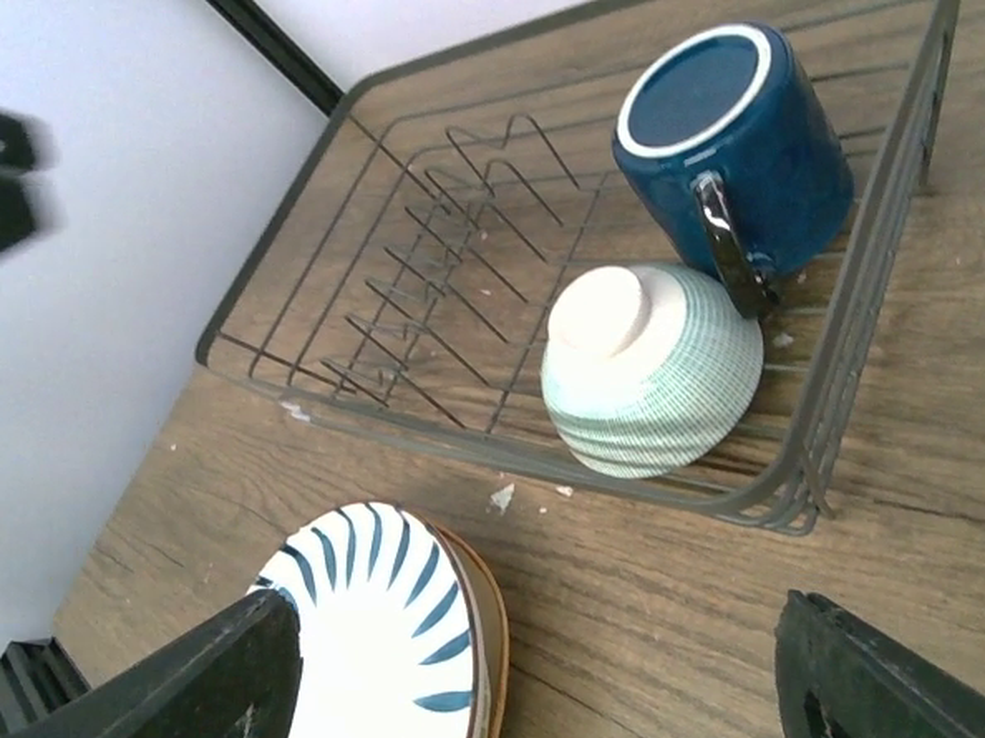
**Looking from the gripper camera, is the rack near (400,339) or the striped plate near (388,697) the one farther from the fingertips?**
the rack

**For the striped plate near (388,697), the stationary target, which direction must the mug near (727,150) be moved horizontally in the image?**
left

**If a person carried the bowl near (654,357) to the rack near (400,339), would they be moving it farther from the camera or closer to the camera?**
farther

